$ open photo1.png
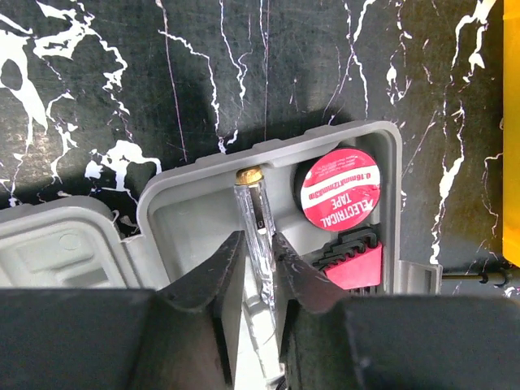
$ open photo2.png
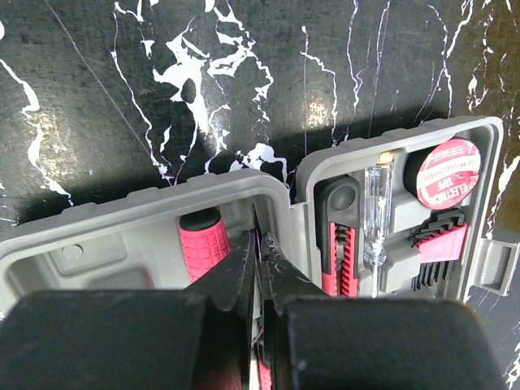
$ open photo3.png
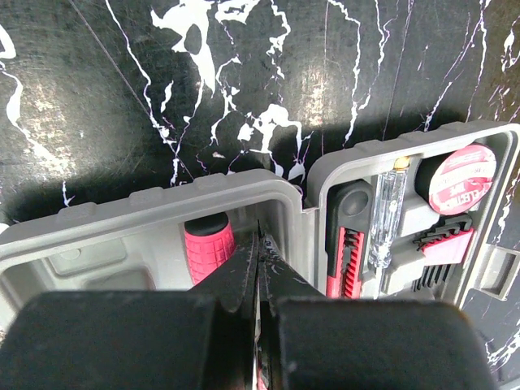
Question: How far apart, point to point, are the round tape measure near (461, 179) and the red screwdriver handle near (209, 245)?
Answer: ~13.8 cm

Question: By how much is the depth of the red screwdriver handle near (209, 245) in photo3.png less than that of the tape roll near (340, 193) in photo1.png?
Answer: 2.1 cm

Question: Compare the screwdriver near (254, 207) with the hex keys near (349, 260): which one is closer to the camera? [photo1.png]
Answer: The screwdriver

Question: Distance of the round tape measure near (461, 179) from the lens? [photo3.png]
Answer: ~16.9 cm

